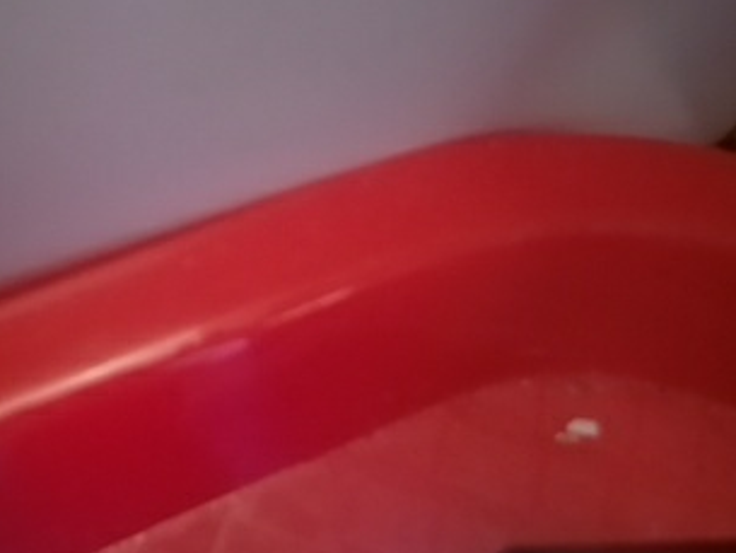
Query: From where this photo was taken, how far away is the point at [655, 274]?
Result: roughly 7.3 cm
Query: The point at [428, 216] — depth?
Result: roughly 6.6 cm
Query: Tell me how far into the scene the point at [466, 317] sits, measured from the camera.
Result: roughly 7.0 cm
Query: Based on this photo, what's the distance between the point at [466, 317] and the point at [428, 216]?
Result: roughly 1.0 cm
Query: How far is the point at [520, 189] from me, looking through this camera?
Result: roughly 7.0 cm
